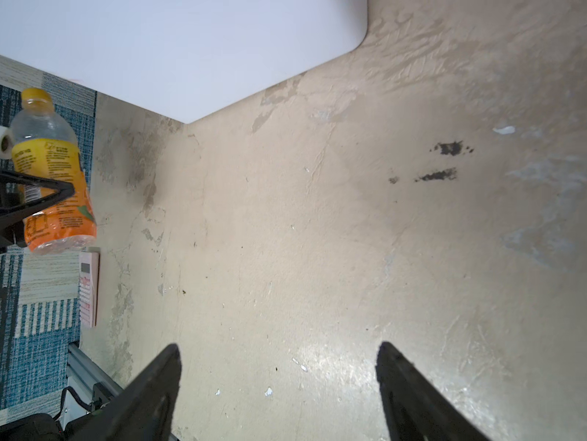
**Checking: how far is the spot at column 510, row 285 from my camera right now?**
I'd say 0.154 metres.

**Of the spot at column 353, row 278 and the spot at column 459, row 261, which lies nearer to the camera?**
That would be the spot at column 459, row 261.

**Report the depth value at the spot at column 73, row 223.**
Close to 0.277 metres.

**I'd like to know which is nearer the camera: the spot at column 124, row 292 or the spot at column 333, row 252.**
The spot at column 333, row 252 is nearer.

